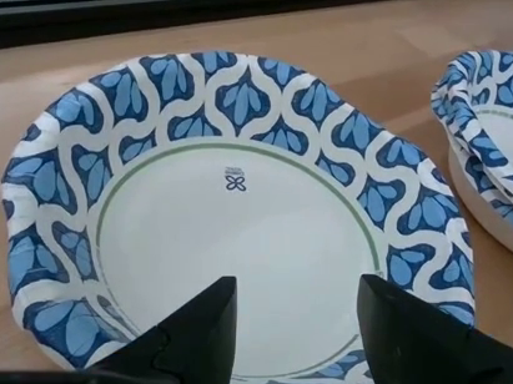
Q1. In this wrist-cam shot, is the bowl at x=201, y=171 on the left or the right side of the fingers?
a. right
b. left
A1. b

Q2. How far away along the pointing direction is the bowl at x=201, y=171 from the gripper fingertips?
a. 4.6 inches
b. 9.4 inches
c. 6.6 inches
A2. a

